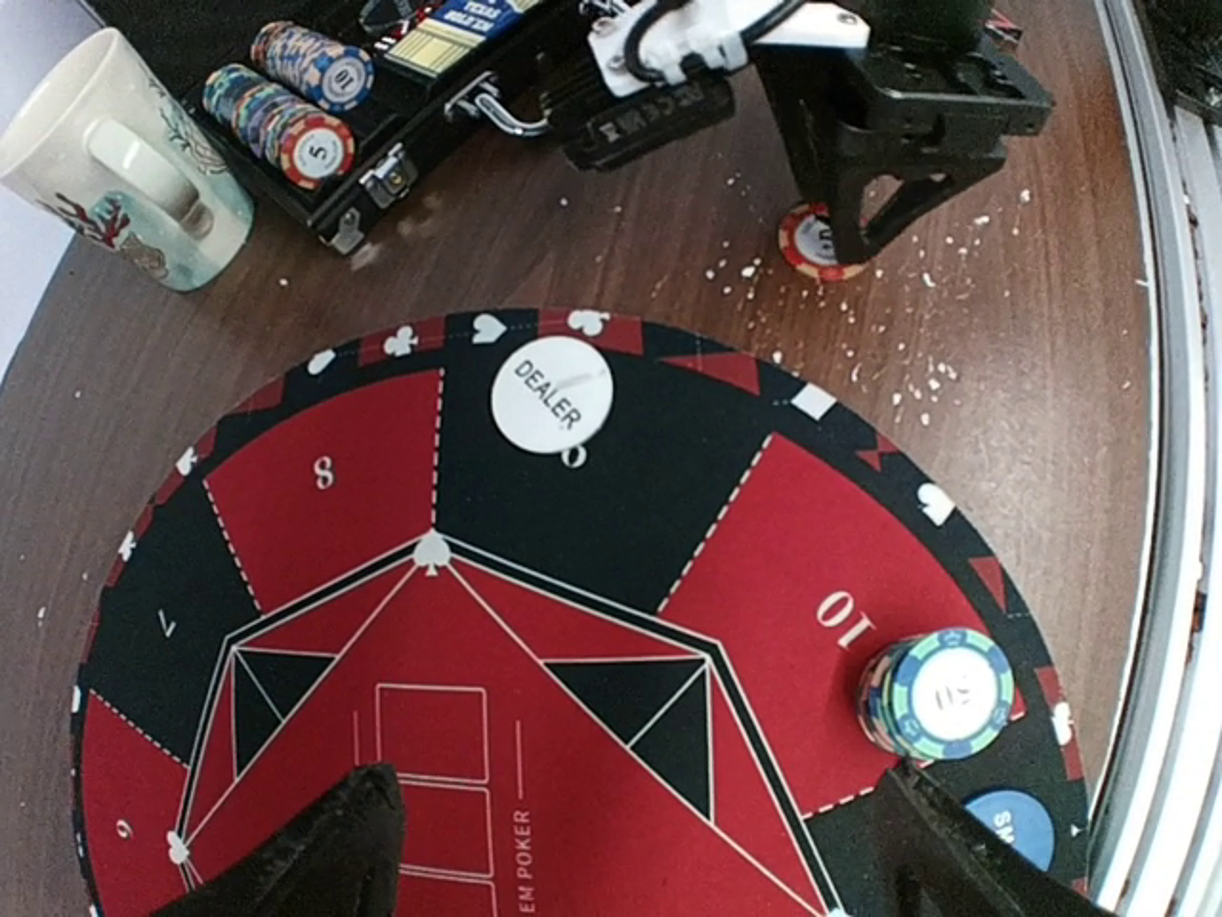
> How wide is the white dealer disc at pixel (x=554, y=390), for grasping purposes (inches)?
1.9 inches
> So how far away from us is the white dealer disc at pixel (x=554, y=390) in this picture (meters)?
0.241 meters
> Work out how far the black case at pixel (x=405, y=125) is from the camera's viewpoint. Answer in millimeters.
260 millimeters
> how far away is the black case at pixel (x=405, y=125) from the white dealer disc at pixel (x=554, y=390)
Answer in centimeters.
15.6 centimeters
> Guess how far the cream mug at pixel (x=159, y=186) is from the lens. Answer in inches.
7.7 inches
